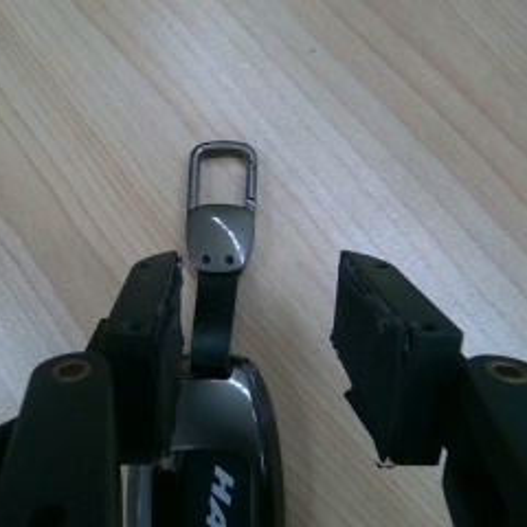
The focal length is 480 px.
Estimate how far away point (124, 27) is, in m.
0.165
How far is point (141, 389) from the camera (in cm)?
7.4
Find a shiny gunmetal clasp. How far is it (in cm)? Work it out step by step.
Position in the image: (220, 225)
Edges: (189, 206), (253, 206)
Size in the image = 253 - 189 = 64 px
Real size ~ 1.9 cm
Distance = focal length * real size / size in the image = 480 * 1.9 / 64 = 14.2 cm
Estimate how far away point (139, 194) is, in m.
0.155
